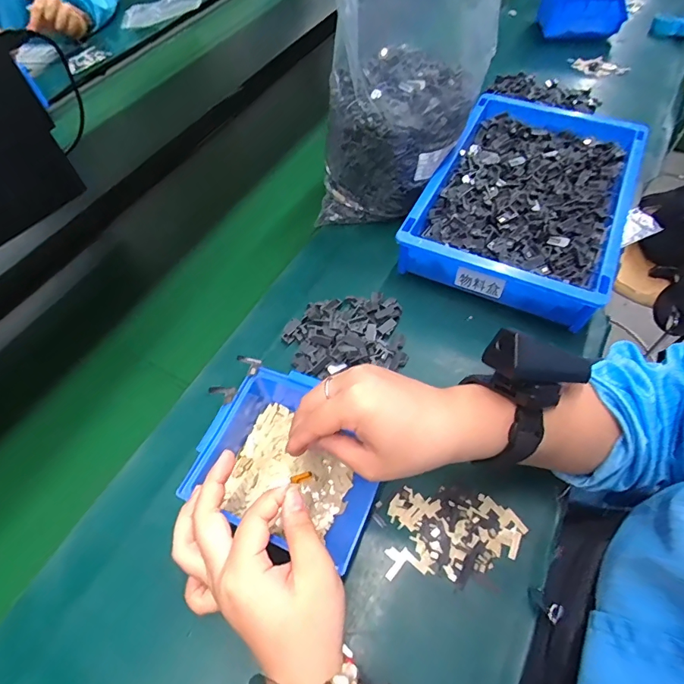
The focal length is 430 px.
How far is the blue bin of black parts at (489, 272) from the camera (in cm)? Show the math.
Opposite edges: (398, 229), (609, 300)
Real span ≈ 26.5 cm
Span in the image = √((609 − 398)² + (300 − 229)²) = 223 px
Depth = focal length × real span ÷ span in the image = 430 × 26.5 ÷ 223 = 51.1 cm
